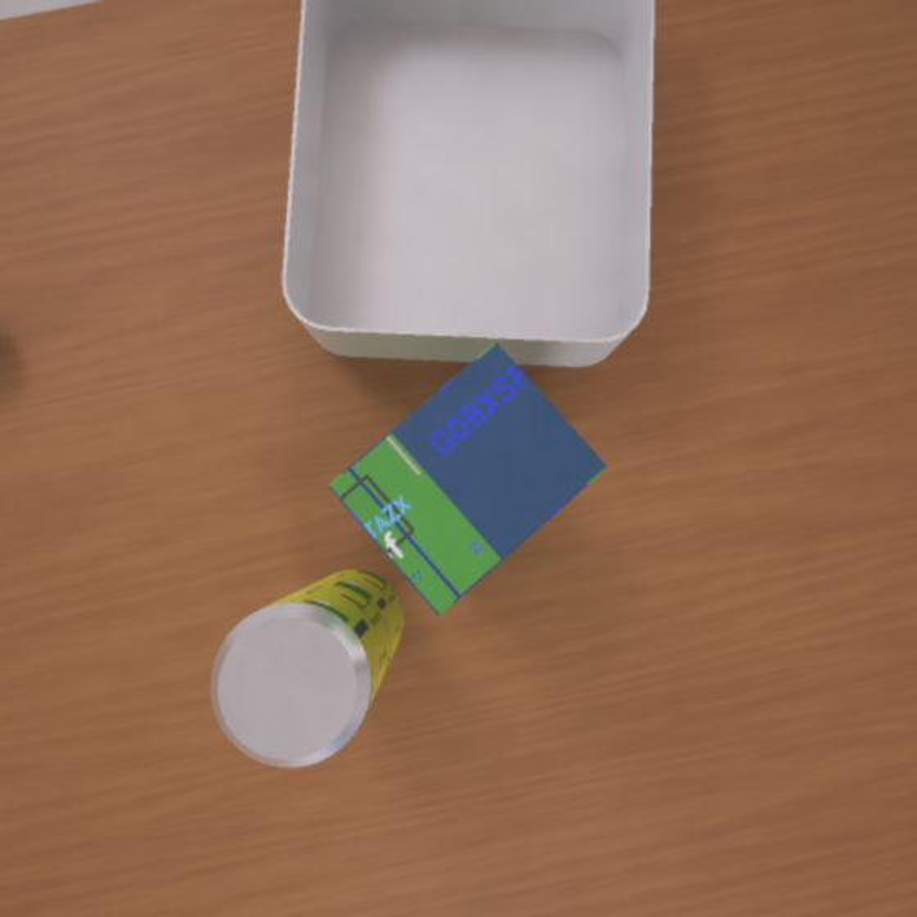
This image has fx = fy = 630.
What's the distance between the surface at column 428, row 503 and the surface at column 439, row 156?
9.6 in

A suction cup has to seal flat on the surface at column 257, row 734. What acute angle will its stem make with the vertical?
0 deg

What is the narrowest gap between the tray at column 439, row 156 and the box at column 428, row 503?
1.1 in

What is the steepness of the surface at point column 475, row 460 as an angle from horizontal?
0 deg

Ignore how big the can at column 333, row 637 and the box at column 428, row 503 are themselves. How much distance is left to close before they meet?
1.0 in

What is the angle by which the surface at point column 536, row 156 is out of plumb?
90 deg

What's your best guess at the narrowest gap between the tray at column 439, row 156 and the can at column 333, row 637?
4.6 in

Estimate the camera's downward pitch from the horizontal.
85 deg

